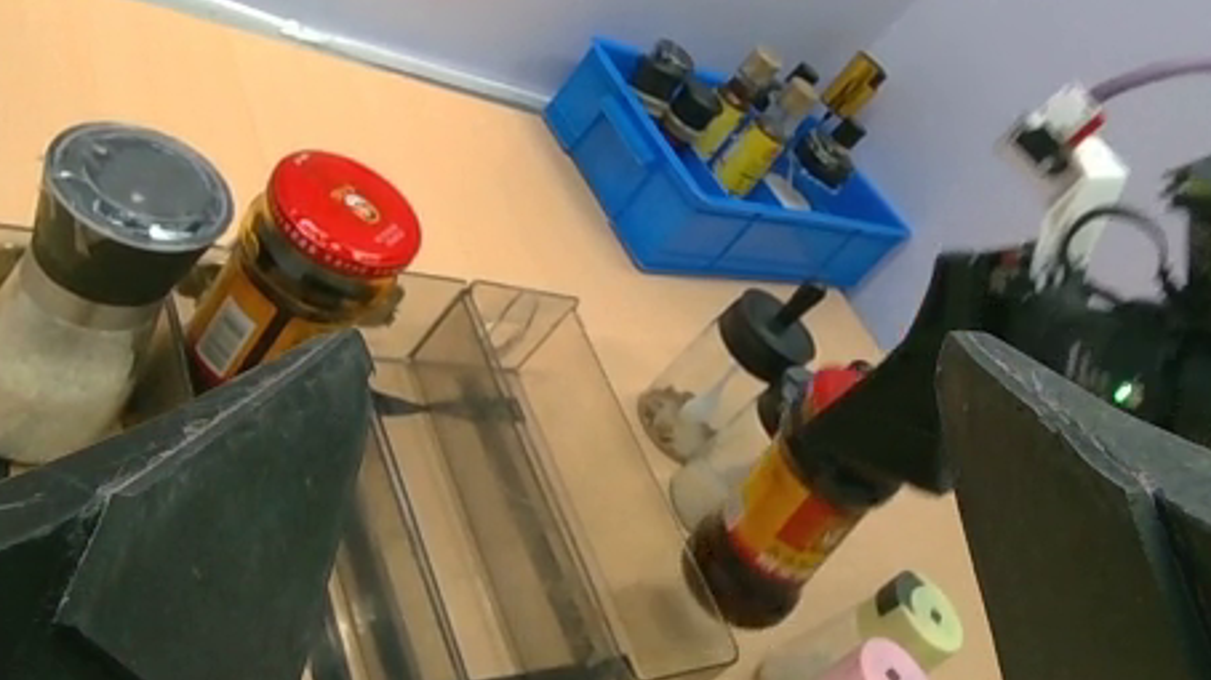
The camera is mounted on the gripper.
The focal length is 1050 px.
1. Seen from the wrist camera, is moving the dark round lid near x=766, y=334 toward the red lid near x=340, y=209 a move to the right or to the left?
Left
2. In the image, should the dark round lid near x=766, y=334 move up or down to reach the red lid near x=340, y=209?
Up
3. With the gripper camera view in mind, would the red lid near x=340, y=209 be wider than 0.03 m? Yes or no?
Yes
